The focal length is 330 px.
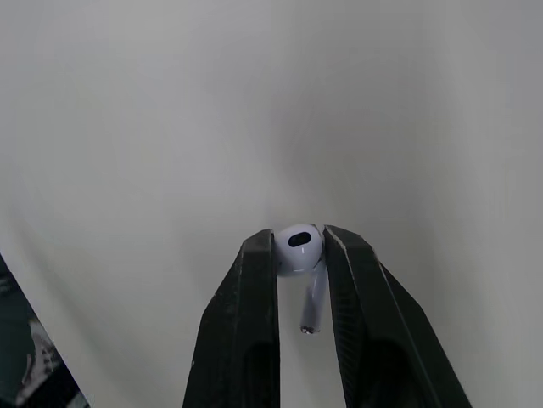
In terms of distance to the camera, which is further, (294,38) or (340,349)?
(294,38)

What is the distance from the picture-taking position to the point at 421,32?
0.332 feet

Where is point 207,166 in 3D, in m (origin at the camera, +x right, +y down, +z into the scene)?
(-0.024, -0.014, 0.119)

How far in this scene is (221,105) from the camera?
11.2cm

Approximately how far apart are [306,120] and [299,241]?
0.042m

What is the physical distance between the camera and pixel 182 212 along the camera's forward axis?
0.414 ft

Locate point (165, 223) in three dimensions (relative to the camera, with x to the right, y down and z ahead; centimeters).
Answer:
(-4.3, 0.7, 12.9)

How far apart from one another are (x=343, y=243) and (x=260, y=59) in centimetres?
6.6

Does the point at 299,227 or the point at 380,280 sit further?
the point at 299,227

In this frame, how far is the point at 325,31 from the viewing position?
103mm

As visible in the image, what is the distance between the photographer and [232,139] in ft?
0.378

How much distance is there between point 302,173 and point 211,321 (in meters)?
0.066

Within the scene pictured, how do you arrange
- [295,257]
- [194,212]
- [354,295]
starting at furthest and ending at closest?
[194,212]
[295,257]
[354,295]

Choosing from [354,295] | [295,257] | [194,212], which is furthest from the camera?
[194,212]

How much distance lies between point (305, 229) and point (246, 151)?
36mm

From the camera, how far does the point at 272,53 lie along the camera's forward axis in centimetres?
10.6

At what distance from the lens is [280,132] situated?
0.113 metres

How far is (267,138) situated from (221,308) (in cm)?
6.5

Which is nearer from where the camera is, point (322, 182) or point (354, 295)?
point (354, 295)

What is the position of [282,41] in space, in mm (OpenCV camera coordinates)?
(3, -52, 105)

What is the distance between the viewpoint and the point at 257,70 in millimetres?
108

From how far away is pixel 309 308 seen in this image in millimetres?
100

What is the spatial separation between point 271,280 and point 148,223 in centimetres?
7.8
